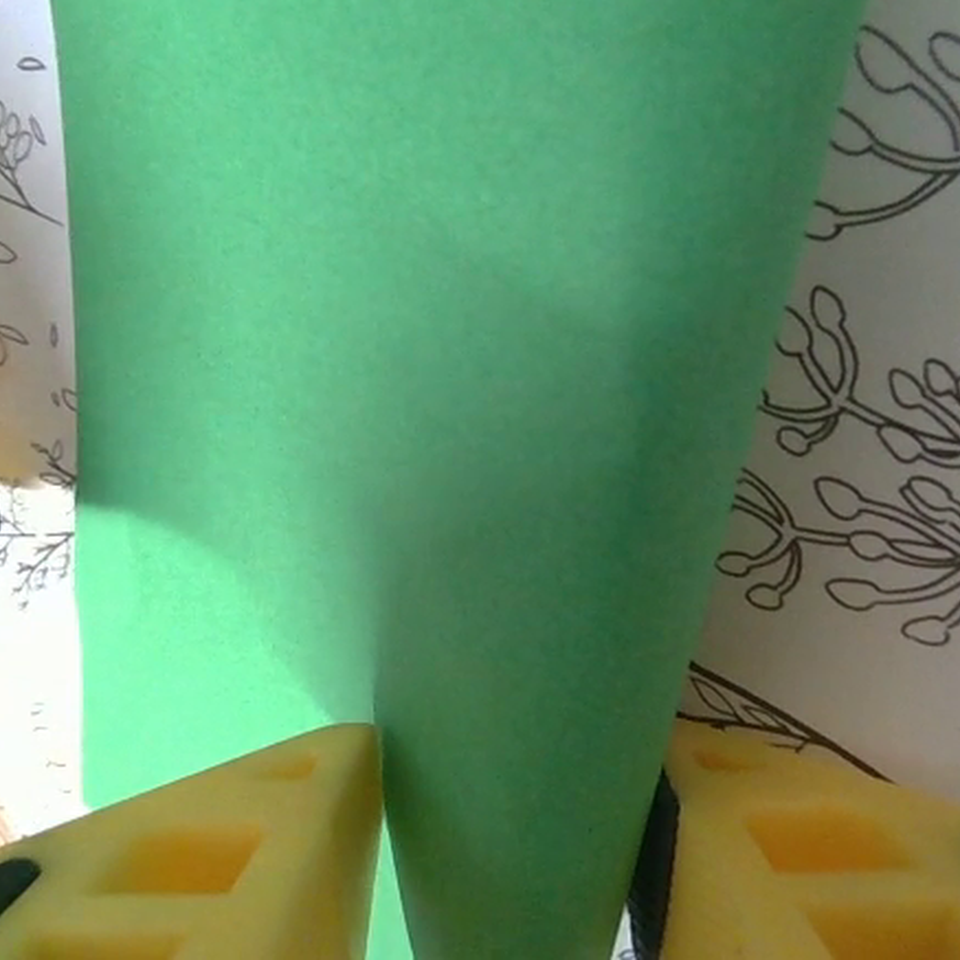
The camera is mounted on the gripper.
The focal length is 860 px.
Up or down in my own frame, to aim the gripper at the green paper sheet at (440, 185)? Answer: up
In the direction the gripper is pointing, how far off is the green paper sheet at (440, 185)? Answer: 15 millimetres
